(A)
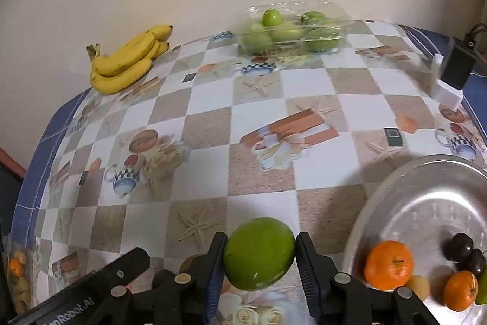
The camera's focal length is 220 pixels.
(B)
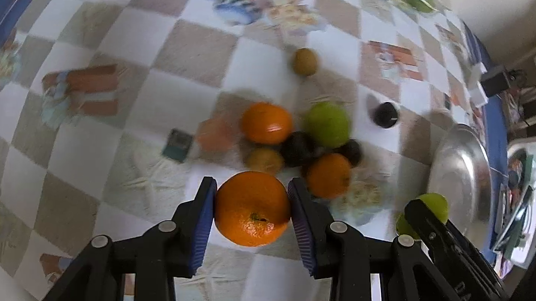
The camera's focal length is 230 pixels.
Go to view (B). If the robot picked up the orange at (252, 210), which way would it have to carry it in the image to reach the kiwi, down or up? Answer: Up.
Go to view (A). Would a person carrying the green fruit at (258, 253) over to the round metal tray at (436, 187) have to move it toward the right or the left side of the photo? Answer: Right.
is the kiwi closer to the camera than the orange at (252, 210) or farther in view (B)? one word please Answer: Farther.
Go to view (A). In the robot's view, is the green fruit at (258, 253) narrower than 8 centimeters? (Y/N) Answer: Y.
